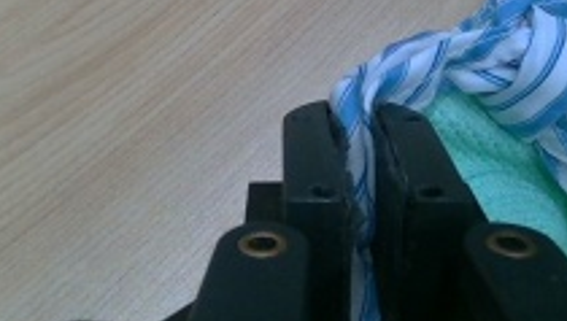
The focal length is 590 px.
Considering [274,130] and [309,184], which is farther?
[274,130]

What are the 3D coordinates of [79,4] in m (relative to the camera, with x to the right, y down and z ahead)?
(-0.072, -0.055, 0.204)

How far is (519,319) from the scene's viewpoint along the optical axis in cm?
5.7

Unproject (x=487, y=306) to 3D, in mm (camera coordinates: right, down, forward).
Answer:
(22, 15, 63)

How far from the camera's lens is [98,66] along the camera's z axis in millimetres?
195

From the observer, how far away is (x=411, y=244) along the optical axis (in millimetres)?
75

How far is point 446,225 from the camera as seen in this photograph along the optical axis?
7.4 centimetres

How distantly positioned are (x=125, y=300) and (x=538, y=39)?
12.9 cm

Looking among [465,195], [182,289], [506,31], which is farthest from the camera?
[182,289]

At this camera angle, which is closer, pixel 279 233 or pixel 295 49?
pixel 279 233

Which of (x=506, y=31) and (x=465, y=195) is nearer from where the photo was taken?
(x=465, y=195)

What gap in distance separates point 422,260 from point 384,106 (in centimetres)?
2.8

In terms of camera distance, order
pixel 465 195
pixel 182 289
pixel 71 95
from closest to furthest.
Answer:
pixel 465 195 → pixel 182 289 → pixel 71 95

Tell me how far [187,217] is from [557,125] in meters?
0.108

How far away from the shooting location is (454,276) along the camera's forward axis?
76 mm

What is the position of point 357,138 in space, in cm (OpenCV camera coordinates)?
(1.2, -0.4, 9.8)

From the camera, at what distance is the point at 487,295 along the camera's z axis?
6.3 centimetres

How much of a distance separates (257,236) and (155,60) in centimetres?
13.6

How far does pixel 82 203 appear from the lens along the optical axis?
0.589ft

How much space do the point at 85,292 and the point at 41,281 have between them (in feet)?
0.043

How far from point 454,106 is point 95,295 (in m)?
0.117

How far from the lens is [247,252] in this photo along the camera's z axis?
0.072m

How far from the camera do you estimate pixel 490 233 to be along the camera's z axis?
0.071m
